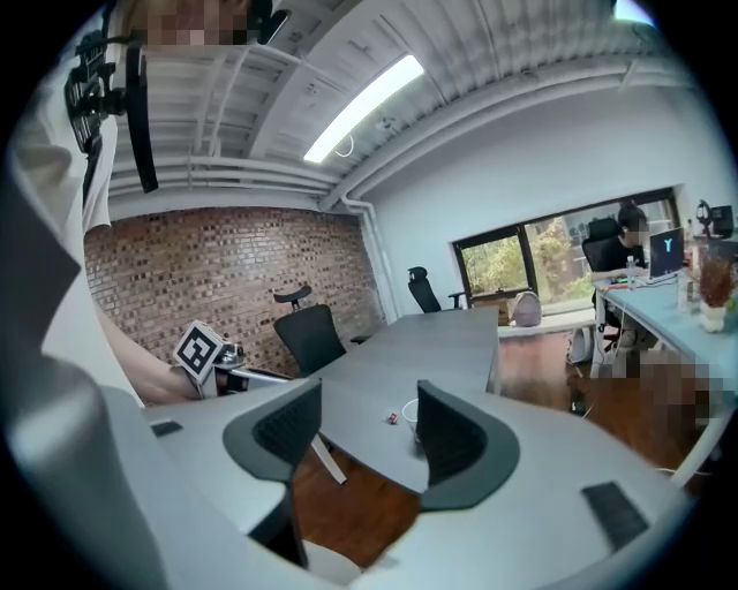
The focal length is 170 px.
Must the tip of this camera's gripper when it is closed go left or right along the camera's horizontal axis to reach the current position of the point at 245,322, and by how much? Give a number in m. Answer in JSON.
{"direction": "left", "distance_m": 1.202}

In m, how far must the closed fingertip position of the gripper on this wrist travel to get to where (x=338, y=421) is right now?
0.51

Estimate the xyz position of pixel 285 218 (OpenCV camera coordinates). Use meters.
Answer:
(-1.063, -0.929, 1.946)

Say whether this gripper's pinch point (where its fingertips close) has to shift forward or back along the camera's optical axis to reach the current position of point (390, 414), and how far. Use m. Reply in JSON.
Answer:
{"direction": "forward", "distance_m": 0.343}

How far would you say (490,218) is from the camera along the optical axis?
1726 millimetres

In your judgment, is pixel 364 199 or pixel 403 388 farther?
pixel 364 199

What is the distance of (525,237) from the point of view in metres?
1.61

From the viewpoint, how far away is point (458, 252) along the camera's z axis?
217.8 cm

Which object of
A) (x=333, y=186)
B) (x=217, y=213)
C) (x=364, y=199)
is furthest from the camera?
(x=364, y=199)

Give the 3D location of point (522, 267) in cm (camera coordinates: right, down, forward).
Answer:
(187.5, -30.7, 173.1)

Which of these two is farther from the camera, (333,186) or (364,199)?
(364,199)

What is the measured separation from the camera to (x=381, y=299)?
9.631ft

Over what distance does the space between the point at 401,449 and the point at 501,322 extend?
225.7cm

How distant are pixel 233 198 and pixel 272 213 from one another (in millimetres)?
486

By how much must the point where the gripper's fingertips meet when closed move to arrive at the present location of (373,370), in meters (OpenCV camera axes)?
(0.018, 0.298, 0.638)

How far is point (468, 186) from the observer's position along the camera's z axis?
5.780 ft

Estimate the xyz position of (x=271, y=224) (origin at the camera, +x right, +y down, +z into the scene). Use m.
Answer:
(-1.162, -0.807, 1.804)

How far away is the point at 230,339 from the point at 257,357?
320 mm

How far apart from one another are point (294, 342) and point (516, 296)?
2439 mm

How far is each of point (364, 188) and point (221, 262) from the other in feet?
6.21

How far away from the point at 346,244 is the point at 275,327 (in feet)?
5.85

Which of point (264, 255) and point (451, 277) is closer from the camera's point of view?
point (264, 255)

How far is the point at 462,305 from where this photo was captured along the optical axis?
223.0cm

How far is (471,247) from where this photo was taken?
6.806ft

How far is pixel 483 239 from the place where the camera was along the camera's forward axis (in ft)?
6.39

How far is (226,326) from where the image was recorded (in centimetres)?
131.7

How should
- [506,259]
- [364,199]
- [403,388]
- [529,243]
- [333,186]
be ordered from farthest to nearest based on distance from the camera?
[364,199]
[333,186]
[506,259]
[529,243]
[403,388]
